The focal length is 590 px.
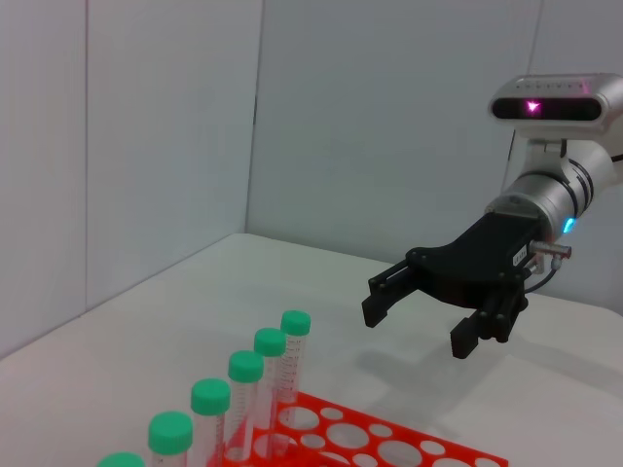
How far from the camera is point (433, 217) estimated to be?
3.005ft

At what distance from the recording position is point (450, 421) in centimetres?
53.2

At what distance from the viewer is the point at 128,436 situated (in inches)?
18.01

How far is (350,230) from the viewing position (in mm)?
962

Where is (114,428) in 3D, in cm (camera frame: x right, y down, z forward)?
(-14.8, 14.9, 46.4)

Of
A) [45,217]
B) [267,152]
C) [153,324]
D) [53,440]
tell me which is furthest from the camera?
[267,152]

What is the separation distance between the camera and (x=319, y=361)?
0.607 m

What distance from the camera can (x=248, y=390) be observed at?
0.355 m

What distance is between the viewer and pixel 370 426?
0.441m

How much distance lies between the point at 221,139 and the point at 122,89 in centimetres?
25.1

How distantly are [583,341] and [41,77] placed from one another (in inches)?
26.46

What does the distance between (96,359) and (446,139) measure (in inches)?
22.72

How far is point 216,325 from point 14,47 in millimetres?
335

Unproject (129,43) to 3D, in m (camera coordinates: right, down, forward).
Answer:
(-0.180, -0.199, 0.617)

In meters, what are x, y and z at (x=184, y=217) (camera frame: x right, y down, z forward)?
(-0.164, -0.026, 0.807)

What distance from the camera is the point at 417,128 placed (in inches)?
34.98

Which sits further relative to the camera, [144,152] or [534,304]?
[534,304]

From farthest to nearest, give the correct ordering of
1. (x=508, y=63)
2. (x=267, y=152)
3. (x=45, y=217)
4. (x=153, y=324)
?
1. (x=267, y=152)
2. (x=508, y=63)
3. (x=153, y=324)
4. (x=45, y=217)

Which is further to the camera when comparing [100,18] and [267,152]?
[267,152]

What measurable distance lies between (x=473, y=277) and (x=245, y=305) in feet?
1.158

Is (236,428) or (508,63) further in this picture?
(508,63)

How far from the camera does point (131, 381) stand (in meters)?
0.529

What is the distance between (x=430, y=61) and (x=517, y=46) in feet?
0.383
